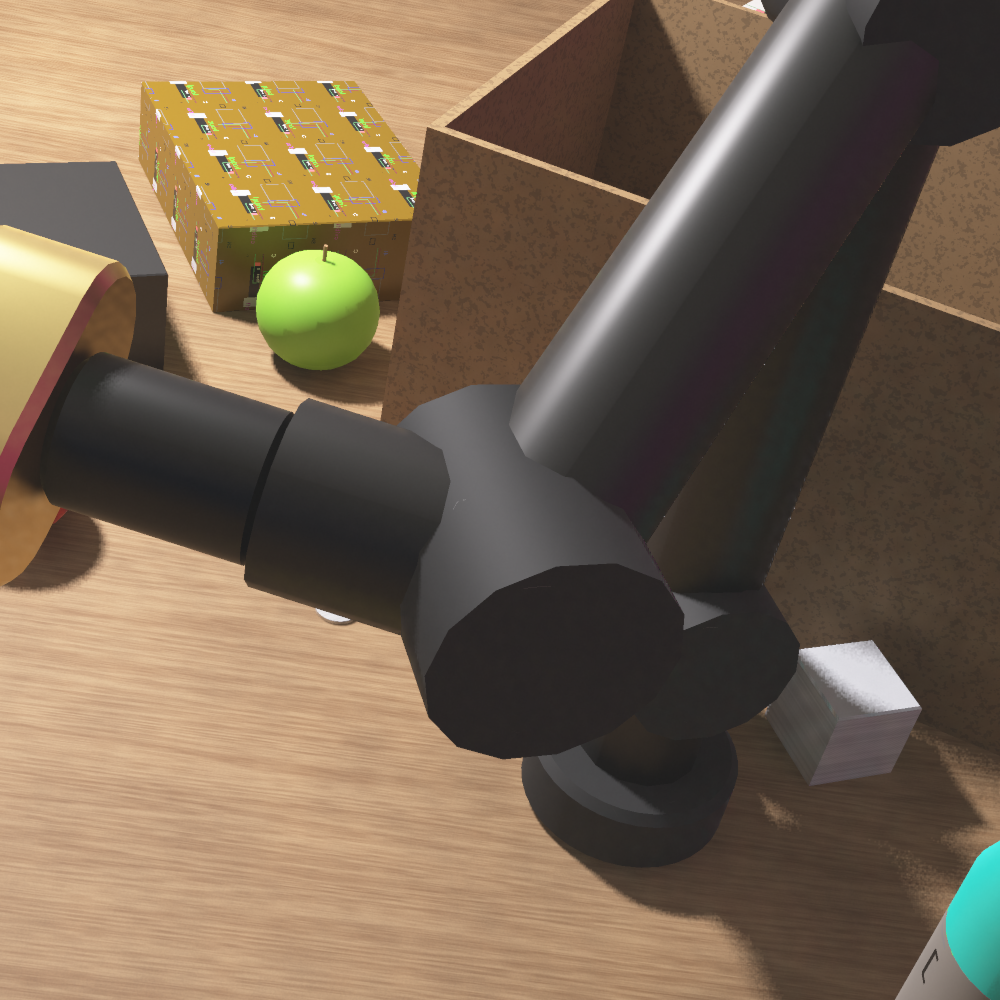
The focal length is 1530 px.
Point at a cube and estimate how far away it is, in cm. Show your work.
Location: (843, 713)
Opposite edges: (804, 649), (881, 773)
Size in the image = √((881 - 804)² + (773 - 649)²) = 146 px
Actual size ≈ 7.3 cm
Depth = focal length × actual size / size in the image = 1530 × 7.3 / 146 = 76.5 cm
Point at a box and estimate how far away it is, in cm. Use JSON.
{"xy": [276, 180], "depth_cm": 98.8}
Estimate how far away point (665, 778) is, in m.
0.666
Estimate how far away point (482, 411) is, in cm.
42.6
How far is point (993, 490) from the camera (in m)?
0.698
